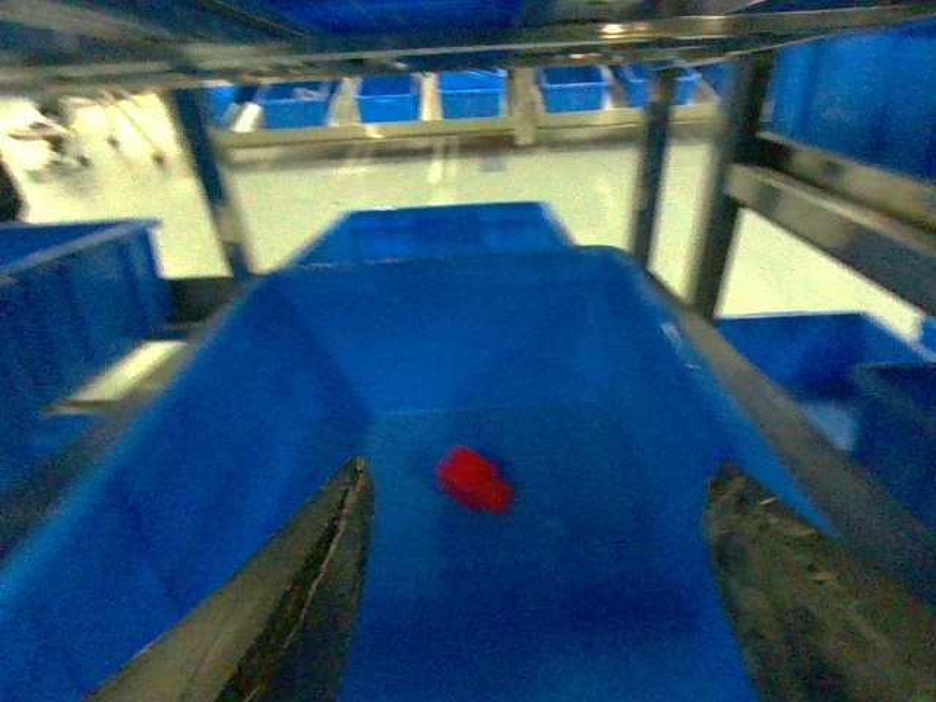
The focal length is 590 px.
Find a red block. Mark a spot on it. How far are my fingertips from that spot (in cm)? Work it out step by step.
Where the fingertips would meet: pixel (528, 500), depth ≈ 10.1 cm
Red block: pixel (465, 476), depth ≈ 47.6 cm
Forward = object depth - fingertip depth = 47.6 - 10.1 = 37.5 cm
Right of the fingertips ≈ -1.7 cm
Down from the fingertips ≈ 6.5 cm
Distance = sqrt(forward^2 + right^2 + down^2) = sqrt(37.5^2 + (-1.7)^2 + 6.5^2) = 38.1 cm
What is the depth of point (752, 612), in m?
0.087
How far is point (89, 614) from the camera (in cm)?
25.7
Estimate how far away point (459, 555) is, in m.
0.443
